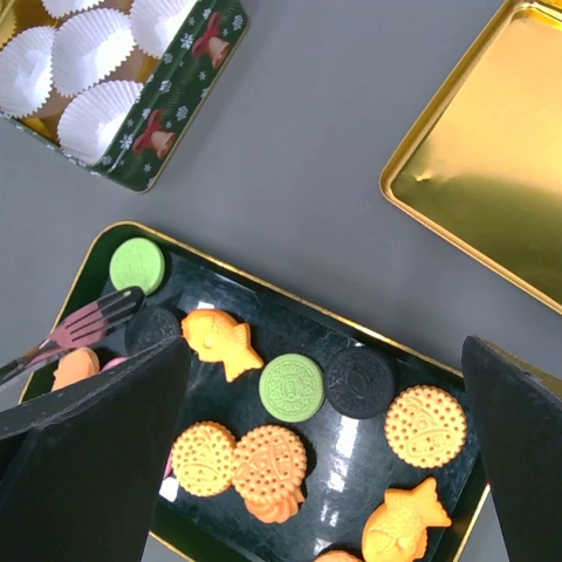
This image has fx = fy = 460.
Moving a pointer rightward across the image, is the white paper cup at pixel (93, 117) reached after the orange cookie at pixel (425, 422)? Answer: no
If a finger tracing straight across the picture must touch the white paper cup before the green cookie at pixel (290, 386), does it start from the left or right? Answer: left
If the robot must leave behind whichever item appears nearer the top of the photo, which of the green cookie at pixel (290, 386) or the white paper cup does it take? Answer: the green cookie
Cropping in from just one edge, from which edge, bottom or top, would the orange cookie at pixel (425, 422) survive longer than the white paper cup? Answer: top
